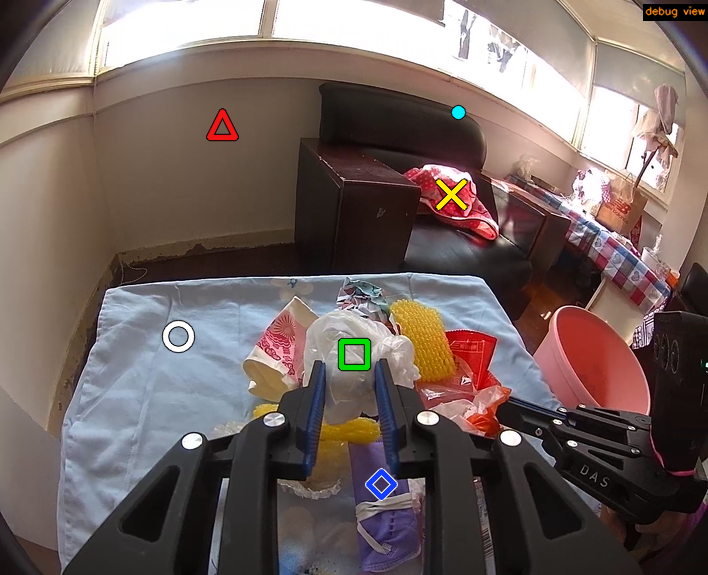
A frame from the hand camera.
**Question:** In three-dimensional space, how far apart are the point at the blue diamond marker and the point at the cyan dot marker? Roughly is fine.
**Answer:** about 1.43 meters

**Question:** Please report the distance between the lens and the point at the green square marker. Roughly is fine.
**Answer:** about 0.13 meters

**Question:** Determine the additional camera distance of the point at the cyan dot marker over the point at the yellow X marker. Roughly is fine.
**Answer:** about 0.15 meters

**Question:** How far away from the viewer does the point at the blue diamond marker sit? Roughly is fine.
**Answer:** about 0.14 meters

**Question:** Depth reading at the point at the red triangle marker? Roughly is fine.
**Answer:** about 0.84 meters

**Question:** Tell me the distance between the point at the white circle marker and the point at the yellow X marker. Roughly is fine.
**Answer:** about 0.92 meters

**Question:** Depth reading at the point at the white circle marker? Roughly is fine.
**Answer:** about 0.24 meters

